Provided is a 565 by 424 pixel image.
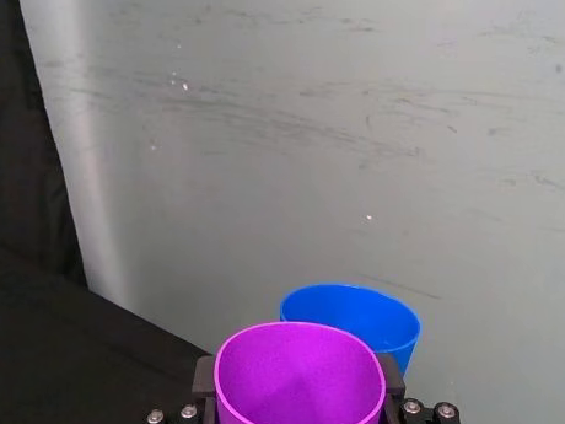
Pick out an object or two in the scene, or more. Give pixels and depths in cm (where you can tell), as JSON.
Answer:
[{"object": "blue cup", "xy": [364, 315]}, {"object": "purple cup", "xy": [297, 400], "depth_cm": 17.0}]

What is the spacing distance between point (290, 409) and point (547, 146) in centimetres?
45.2

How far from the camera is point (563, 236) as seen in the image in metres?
0.529

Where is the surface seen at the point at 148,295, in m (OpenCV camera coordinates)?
(-0.282, 0.175, 1.000)

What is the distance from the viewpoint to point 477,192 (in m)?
0.561

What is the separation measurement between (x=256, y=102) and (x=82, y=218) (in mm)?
513

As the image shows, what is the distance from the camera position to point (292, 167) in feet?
2.253

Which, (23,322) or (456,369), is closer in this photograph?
(23,322)

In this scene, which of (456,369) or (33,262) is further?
(456,369)

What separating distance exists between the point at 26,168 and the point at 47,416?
570mm

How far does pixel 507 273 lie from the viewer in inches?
22.60

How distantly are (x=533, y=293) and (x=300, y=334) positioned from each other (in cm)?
49.3

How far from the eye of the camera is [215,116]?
0.730m

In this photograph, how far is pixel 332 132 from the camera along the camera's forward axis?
63.4 centimetres

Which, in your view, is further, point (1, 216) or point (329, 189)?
point (1, 216)

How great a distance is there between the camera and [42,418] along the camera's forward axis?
0.376 metres

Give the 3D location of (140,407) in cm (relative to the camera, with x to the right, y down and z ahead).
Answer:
(-11.7, 16.1, 39.0)

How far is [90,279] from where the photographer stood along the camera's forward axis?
3.449ft
